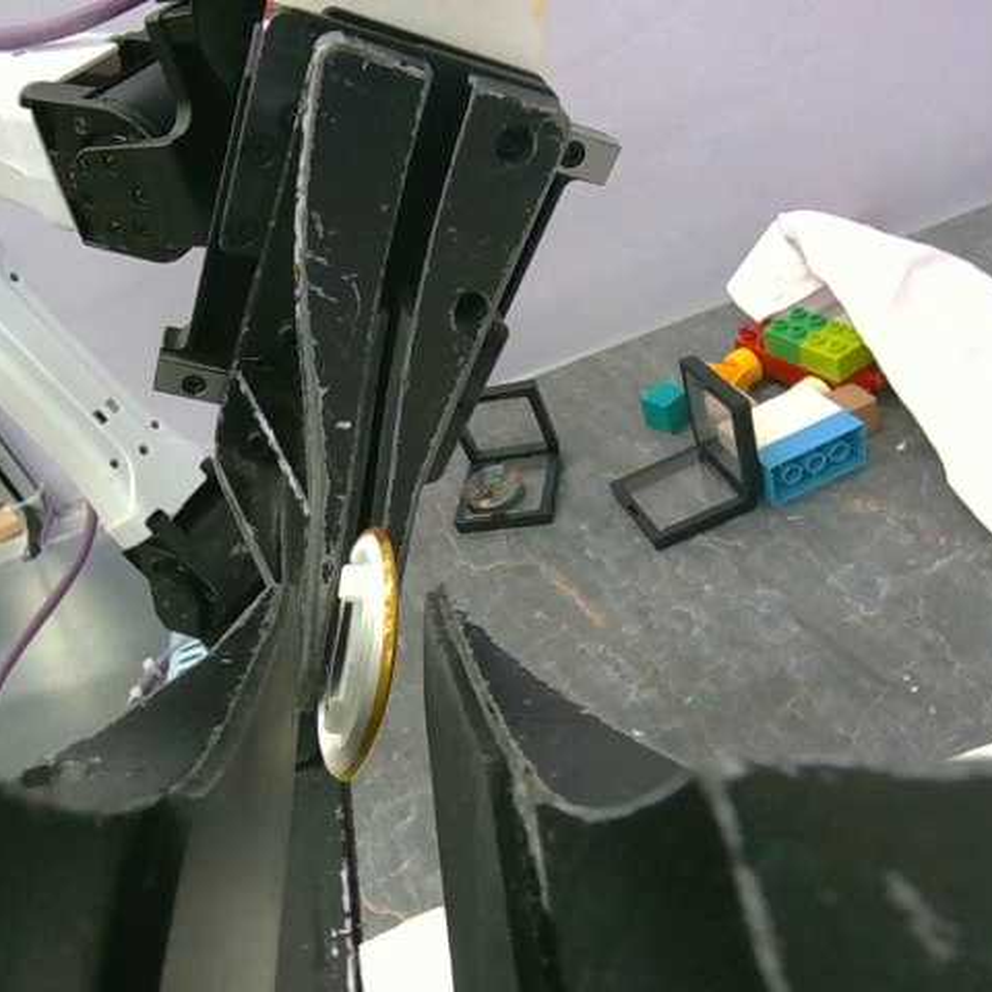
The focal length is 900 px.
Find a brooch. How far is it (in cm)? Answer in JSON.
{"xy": [356, 656], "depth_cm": 15.4}
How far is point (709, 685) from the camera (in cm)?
47.3
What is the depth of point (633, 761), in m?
0.075
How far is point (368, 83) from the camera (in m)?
0.163
